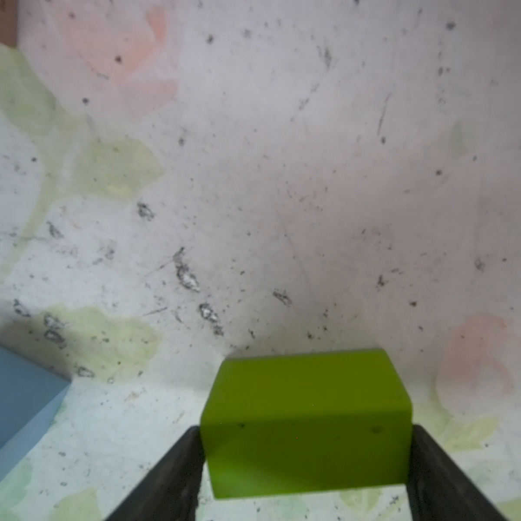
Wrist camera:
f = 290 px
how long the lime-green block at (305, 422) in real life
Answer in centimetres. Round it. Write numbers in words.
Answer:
Six centimetres.
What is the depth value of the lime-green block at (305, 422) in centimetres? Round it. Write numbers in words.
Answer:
Eight centimetres.
